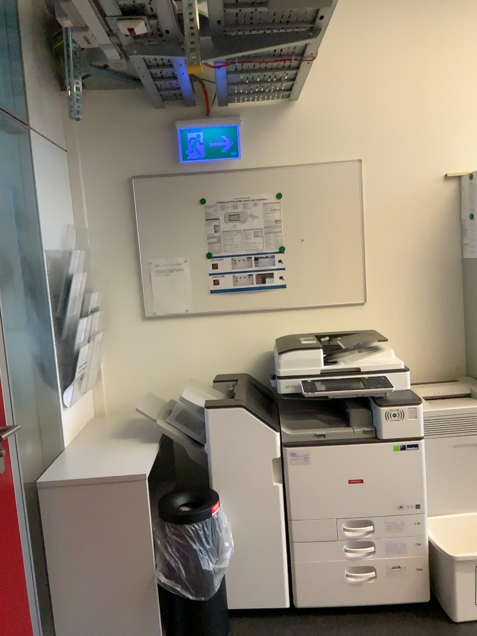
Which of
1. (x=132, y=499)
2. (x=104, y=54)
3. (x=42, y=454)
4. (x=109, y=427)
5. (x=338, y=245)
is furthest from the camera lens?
(x=338, y=245)

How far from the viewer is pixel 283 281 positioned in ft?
9.26

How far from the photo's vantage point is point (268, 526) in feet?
7.41

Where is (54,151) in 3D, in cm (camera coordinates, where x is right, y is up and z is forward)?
(-86, 75, 250)

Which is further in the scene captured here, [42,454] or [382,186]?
[382,186]

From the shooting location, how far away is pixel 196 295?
9.29 ft

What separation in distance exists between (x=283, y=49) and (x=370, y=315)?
1.44 meters

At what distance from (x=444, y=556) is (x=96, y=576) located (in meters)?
1.41

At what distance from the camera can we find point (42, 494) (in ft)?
6.64

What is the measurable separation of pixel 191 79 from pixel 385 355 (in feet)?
5.01

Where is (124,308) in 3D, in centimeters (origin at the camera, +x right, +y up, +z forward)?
(-61, 2, 285)

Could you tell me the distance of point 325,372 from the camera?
92.2 inches

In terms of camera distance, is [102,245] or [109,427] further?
[102,245]

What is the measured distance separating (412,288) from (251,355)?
3.08ft

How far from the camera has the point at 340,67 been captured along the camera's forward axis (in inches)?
107

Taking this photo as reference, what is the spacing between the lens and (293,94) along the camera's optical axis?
8.42 feet

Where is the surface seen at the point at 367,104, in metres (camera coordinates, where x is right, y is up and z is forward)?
(0.67, 1.07, 2.74)

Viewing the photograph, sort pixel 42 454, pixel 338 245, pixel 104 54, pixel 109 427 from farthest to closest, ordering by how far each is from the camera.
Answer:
pixel 338 245, pixel 109 427, pixel 42 454, pixel 104 54

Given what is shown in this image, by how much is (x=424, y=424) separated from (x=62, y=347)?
1686 millimetres

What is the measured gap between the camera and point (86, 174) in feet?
9.10

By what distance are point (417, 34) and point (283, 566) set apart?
8.70 feet

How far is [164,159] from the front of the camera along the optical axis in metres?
2.77

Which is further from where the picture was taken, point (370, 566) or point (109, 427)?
point (109, 427)
